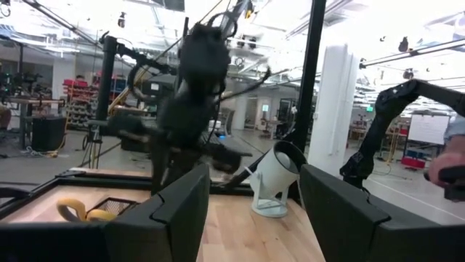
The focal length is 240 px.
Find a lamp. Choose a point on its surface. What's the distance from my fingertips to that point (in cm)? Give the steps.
Where the fingertips would meet: at (256, 174), depth ≈ 11.0 cm
Lamp: at (275, 175), depth ≈ 62.9 cm
Forward = object depth − fingertip depth = 62.9 − 11.0 = 51.9 cm
Right of the fingertips ≈ 9.8 cm
Down from the fingertips ≈ 9.4 cm
Distance = √(forward² + right² + down²) = √(51.9² + 9.8² + 9.4²) = 53.6 cm
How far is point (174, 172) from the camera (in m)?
0.314
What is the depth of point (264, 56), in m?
4.965
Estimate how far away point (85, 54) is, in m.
4.643
